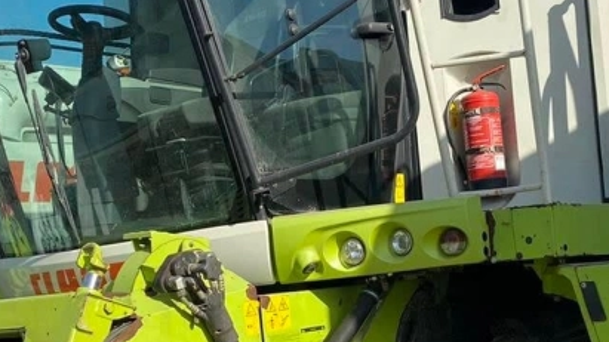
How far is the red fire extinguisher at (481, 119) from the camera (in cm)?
360.4
